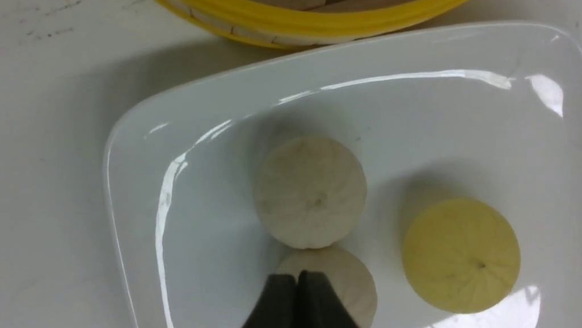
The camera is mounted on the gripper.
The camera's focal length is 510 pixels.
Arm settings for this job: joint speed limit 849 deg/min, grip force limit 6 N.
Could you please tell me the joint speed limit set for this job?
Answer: The joint speed limit is 849 deg/min.
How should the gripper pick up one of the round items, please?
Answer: Please close on it gently from both sides, as it may be soft and could be squashed.
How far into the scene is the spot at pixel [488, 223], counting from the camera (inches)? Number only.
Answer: 9.2
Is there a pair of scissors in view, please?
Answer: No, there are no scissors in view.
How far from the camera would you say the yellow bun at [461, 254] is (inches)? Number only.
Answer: 9.0
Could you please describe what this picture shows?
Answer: A pale, glossy tray holds several round, bun-like items, with a dark gripper at the bottom edge and part of a yellow-rimmed object at the top.
